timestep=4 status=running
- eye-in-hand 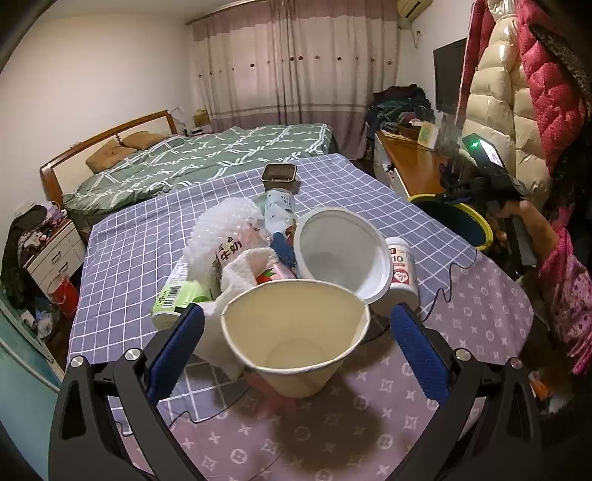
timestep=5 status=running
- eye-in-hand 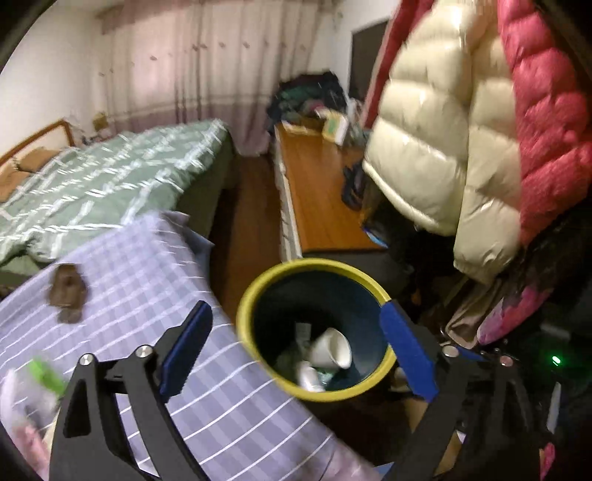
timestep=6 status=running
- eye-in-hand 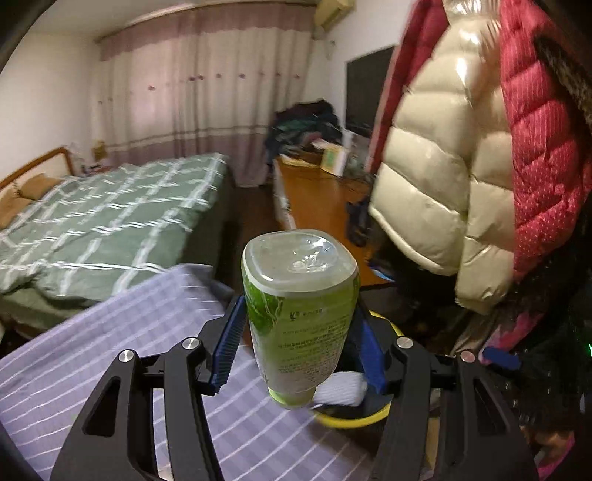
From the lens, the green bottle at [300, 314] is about 0.08 m away.
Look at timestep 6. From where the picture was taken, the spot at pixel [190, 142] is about 2.39 m away.
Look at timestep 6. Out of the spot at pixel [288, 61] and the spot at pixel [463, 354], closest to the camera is the spot at pixel [463, 354].
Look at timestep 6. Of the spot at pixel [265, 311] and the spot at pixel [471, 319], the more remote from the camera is the spot at pixel [471, 319].
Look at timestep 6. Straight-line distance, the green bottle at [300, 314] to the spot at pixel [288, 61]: 2.96 m.
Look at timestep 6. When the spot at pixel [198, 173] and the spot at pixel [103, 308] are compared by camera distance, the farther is the spot at pixel [198, 173].
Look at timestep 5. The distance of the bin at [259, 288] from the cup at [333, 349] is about 0.22 m.
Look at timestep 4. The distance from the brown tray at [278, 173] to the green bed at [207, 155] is 1.27 m.
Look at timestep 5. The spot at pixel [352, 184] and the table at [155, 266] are 0.68 m apart.
